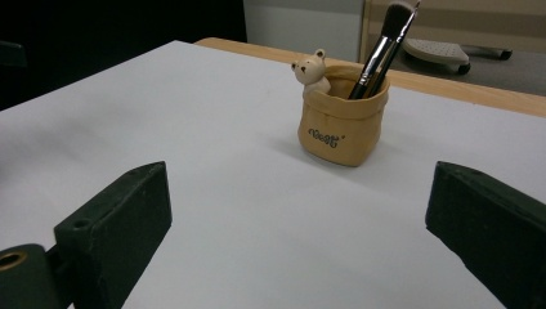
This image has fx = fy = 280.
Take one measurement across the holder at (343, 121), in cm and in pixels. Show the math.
True size ≈ 9.7 cm
Edges: (332, 161), (352, 68)
Size in the image = sqrt((352 - 332)^2 + (161 - 68)^2) = 95 px
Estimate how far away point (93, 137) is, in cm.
36.9
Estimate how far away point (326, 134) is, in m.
0.262
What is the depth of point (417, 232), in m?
0.217
